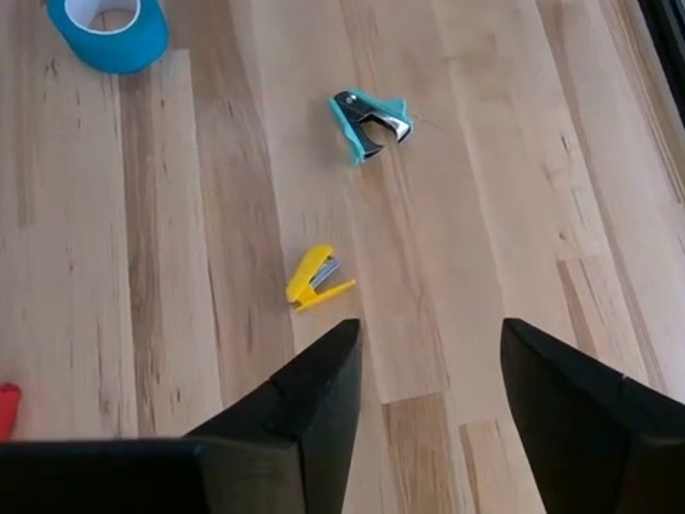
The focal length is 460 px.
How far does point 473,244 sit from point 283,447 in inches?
10.46

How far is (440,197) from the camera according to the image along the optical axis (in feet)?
1.011

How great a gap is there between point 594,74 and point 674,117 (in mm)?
73

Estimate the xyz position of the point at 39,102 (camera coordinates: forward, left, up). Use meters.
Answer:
(0.307, 0.187, 0.096)

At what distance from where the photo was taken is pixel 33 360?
10.60 inches

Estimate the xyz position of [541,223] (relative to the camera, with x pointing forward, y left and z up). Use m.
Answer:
(0.308, -0.138, 0.023)

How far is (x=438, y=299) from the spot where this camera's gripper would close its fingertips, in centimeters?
18.7

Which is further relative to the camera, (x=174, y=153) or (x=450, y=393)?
(x=174, y=153)

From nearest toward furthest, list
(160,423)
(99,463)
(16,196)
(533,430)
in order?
(99,463), (533,430), (160,423), (16,196)

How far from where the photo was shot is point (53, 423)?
26.2 cm

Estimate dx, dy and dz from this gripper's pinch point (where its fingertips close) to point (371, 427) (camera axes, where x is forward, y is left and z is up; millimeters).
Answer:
(161, 5, -81)

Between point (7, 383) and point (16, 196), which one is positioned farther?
point (16, 196)

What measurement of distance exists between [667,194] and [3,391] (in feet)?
1.424

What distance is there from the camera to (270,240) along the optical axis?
0.294 metres

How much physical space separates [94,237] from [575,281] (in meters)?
0.304

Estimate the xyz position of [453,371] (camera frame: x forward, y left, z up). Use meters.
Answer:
(0.279, -0.069, -0.071)

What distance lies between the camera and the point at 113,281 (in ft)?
0.925

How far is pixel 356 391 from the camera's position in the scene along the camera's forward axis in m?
0.094

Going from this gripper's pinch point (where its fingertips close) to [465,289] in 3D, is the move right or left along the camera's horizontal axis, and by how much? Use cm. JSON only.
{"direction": "right", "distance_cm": 5.8}

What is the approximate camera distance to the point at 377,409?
0.891 feet

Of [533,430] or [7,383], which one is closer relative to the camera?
[533,430]

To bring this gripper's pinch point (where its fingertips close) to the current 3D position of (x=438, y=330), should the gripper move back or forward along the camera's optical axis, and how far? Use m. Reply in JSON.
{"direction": "forward", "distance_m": 0.178}

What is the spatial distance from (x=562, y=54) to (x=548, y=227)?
0.483 feet

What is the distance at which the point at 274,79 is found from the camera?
0.323 metres

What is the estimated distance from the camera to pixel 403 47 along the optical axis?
1.105 feet

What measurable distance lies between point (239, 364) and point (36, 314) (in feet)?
0.375

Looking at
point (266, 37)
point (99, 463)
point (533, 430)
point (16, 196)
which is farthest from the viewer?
point (266, 37)
